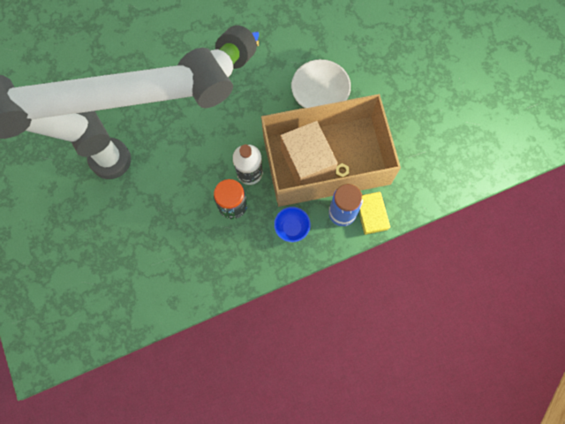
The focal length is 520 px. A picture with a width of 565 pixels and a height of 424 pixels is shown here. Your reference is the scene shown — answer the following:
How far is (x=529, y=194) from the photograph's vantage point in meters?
2.199

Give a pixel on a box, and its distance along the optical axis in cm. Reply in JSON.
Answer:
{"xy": [308, 155], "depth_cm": 128.0}

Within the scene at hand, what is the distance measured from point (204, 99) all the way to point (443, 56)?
76.9cm

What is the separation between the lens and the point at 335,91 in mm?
1433

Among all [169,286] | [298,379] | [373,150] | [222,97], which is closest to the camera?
[222,97]

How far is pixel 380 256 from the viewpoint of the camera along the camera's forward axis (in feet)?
6.989

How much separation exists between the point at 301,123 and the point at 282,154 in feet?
0.310

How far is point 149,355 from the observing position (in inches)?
79.84

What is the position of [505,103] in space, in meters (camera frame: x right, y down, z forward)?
(0.607, -0.295, 1.424)

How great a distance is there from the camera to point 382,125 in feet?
4.312

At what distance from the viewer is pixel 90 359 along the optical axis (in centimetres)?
124.4

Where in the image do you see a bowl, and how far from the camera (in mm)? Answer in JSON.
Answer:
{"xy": [292, 224], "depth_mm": 1329}

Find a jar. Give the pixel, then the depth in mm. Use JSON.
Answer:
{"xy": [345, 205], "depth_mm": 1198}

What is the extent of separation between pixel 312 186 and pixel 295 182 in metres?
0.122

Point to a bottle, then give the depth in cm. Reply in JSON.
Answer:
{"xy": [248, 164], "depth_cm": 125.6}

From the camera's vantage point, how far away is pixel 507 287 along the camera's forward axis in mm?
2092

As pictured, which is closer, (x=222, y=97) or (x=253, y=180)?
(x=222, y=97)

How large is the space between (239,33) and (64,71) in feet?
1.990

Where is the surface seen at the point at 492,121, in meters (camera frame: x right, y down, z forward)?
(0.566, -0.244, 1.409)

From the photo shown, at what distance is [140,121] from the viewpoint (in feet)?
4.646
